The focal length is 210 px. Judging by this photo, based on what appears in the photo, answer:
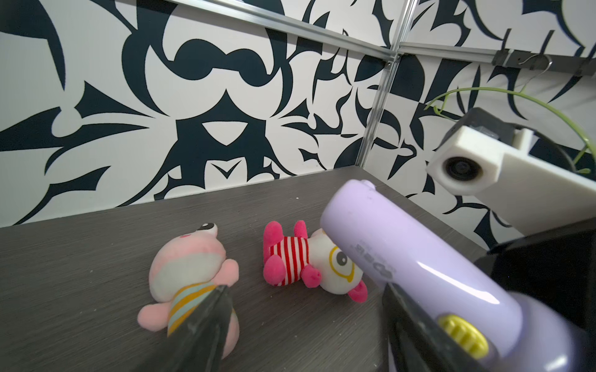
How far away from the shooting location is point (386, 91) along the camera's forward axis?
832 mm

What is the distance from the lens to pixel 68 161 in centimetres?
39.6

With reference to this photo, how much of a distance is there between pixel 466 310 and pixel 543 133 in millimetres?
715

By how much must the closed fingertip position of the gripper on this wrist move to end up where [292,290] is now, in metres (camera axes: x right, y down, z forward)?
(-0.020, 0.139, 0.282)

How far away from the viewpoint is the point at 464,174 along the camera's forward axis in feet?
0.45

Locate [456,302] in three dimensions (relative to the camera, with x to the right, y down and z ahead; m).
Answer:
(0.061, 0.046, 0.083)

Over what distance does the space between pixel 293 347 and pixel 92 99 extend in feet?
1.74

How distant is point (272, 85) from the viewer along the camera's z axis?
0.58 metres

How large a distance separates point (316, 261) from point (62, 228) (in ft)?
1.58

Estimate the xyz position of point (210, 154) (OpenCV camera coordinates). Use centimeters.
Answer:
(-25.0, -6.2, 55.5)

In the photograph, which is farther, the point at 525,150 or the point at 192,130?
the point at 192,130

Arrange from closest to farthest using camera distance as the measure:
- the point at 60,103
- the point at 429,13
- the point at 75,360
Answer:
1. the point at 75,360
2. the point at 60,103
3. the point at 429,13

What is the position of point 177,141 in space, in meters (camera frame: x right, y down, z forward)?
(-0.302, -0.084, 0.495)

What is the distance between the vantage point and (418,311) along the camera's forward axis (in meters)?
0.07

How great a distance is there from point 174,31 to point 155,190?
0.33 meters

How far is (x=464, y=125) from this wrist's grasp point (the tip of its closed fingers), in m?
0.14

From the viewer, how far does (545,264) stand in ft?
0.39

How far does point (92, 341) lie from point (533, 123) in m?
0.96

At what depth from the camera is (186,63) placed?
17.48 inches

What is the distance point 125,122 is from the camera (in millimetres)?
423

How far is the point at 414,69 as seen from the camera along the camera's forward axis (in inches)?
29.37

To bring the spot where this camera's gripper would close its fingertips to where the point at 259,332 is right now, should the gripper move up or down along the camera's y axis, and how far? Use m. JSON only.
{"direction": "down", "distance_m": 0.166}

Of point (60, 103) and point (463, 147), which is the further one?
point (60, 103)

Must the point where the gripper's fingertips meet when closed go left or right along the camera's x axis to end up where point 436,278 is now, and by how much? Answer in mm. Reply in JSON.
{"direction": "right", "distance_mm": 55}

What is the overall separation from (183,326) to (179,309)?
0.25 meters

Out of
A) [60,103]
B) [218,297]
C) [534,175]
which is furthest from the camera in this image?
[60,103]

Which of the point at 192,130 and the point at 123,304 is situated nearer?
the point at 123,304
